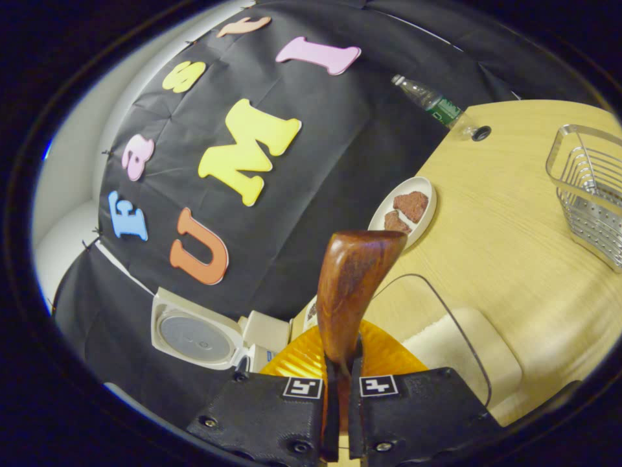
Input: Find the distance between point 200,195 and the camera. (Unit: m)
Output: 0.682 meters
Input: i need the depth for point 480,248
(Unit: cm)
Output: 20.7 centimeters
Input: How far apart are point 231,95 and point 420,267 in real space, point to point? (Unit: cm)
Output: 81.5 centimeters
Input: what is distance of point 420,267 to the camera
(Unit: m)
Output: 0.306 meters
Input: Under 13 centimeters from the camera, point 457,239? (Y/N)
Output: N
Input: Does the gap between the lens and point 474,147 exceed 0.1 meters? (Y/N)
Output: Y
